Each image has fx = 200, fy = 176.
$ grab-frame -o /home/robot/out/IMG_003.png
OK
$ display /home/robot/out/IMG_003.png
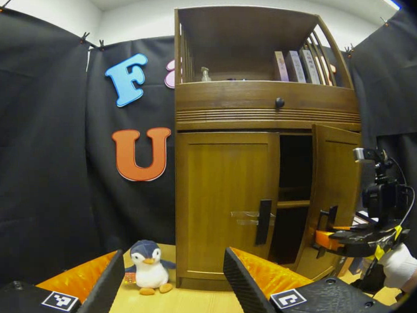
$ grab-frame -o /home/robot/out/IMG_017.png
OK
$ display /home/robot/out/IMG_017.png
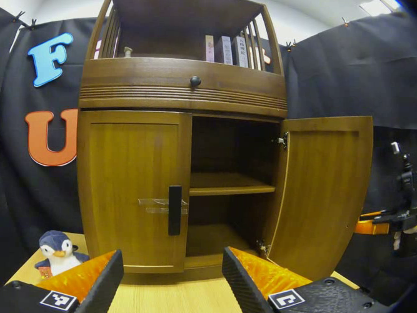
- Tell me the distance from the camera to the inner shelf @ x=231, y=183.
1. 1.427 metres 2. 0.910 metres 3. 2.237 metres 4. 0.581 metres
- 4. 0.581 metres
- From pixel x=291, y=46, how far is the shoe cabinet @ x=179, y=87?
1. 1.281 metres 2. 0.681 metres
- 1. 1.281 metres
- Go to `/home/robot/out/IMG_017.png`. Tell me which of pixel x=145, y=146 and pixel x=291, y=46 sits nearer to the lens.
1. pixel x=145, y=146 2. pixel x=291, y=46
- 1. pixel x=145, y=146
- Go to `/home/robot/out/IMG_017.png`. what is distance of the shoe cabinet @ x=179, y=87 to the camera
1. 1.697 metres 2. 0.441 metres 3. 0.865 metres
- 2. 0.441 metres
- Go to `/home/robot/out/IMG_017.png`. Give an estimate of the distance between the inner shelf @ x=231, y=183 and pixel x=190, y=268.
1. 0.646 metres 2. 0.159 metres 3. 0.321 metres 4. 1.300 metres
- 3. 0.321 metres
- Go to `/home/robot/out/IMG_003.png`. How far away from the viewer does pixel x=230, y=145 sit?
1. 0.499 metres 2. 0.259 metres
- 1. 0.499 metres
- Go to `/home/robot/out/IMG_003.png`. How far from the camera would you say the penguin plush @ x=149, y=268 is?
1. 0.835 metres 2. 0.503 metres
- 2. 0.503 metres
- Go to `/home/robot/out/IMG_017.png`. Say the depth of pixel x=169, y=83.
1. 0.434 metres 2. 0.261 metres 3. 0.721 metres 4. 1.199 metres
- 1. 0.434 metres
